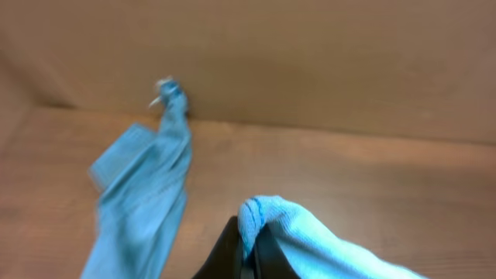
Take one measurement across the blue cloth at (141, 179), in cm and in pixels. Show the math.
Real size ~ 19.9 cm
Opposite edges: (92, 176), (183, 183)
Size in pixels = sqrt((183 - 92)**2 + (183 - 176)**2) = 91 px
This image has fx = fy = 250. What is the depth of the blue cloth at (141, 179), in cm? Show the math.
Depth = focal length * real size / size in pixels = 250 * 19.9 / 91 = 54.7 cm
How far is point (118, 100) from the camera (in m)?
0.58
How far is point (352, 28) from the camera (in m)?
0.39
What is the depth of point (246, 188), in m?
0.54
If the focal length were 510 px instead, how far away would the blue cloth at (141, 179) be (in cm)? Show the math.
Depth = focal length * real size / size in pixels = 510 * 19.9 / 91 = 111.5 cm
